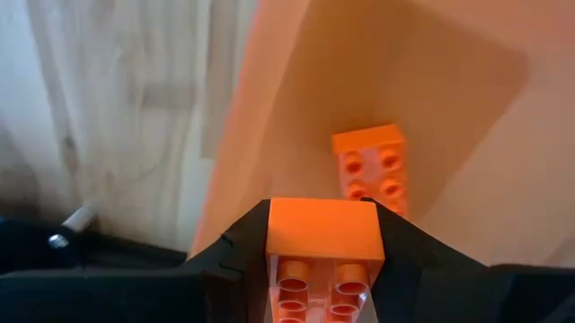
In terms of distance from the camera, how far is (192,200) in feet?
0.64

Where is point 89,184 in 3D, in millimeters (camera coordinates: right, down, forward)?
(-135, 14, 195)

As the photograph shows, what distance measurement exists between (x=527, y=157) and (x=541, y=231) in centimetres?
6.0

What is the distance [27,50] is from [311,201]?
17.5 centimetres

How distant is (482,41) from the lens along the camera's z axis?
13.2 centimetres

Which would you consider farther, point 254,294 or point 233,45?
point 233,45

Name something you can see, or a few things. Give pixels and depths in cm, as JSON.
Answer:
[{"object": "orange block", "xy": [324, 235], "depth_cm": 7.8}]

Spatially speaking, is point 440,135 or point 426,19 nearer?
point 426,19

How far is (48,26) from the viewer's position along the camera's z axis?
0.14 metres

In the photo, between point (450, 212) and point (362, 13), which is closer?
point (362, 13)

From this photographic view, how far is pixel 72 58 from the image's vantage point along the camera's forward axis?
0.15 metres

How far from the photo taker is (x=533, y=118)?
0.484 ft

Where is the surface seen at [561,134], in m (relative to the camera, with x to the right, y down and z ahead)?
(0.143, -0.016, 0.151)

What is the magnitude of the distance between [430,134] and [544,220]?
0.326 feet

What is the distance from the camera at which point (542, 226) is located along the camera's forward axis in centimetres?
18.1

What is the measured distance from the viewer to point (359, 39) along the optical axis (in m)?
0.14

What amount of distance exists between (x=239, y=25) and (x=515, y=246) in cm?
21.8

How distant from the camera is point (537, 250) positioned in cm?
19.1
